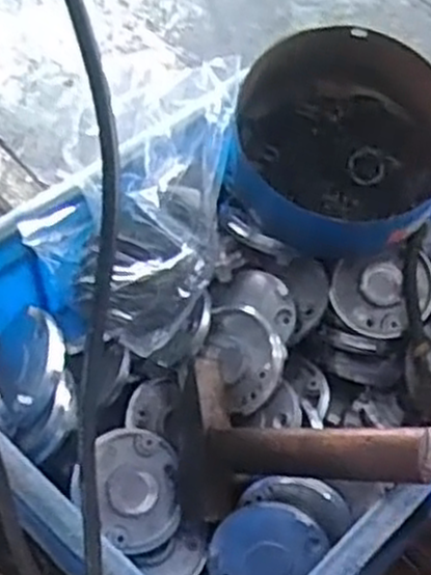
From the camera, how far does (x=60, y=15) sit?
2.859 feet

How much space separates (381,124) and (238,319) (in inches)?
7.00

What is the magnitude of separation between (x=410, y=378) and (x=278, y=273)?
4.57 inches

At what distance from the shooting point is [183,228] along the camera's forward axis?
0.504 meters

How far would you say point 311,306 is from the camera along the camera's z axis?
1.824ft

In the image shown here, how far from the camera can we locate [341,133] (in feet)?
1.914

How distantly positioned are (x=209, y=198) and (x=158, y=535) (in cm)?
21.3

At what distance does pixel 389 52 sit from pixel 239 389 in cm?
24.7

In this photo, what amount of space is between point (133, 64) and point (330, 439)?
0.874 ft

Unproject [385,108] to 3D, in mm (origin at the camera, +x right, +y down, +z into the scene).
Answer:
(123, -127, 588)

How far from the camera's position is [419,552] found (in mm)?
522

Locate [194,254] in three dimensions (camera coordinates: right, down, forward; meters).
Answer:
(-0.012, -0.019, 0.499)

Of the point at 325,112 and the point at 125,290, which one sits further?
the point at 325,112

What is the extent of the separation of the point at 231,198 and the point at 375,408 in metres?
0.178

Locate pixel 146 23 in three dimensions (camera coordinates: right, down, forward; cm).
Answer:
(-6.9, -27.2, 87.6)

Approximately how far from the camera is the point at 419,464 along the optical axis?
0.379 m

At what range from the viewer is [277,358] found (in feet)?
1.739

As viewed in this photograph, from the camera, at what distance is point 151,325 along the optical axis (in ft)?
1.588

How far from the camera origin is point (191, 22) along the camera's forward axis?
0.884 meters
